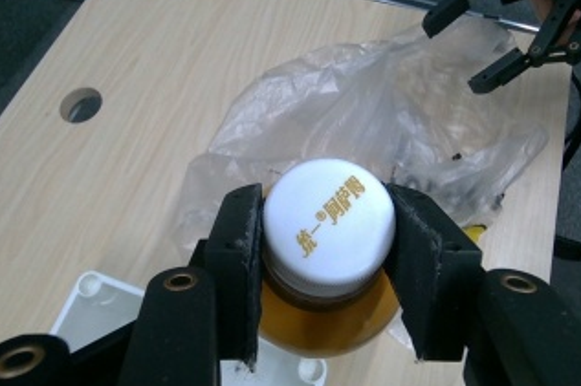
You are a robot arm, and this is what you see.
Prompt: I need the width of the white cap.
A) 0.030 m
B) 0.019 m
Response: A) 0.030 m

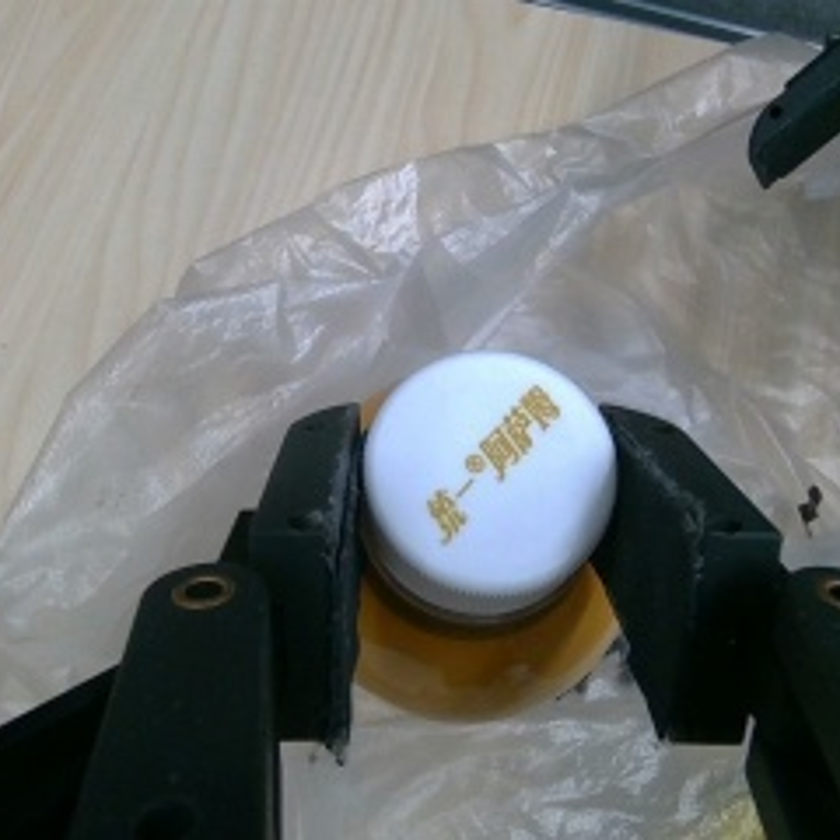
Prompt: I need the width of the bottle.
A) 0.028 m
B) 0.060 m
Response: A) 0.028 m

